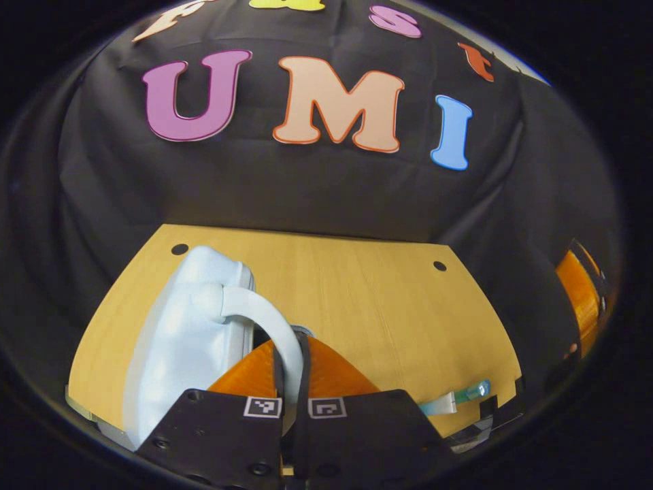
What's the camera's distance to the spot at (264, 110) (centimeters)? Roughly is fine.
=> 40
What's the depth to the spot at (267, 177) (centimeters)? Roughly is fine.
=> 52
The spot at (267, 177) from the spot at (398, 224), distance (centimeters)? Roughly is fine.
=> 43
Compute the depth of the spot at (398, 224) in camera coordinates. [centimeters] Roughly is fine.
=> 68
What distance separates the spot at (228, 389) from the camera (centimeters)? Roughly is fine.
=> 7
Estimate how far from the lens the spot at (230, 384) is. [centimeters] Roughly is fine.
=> 7
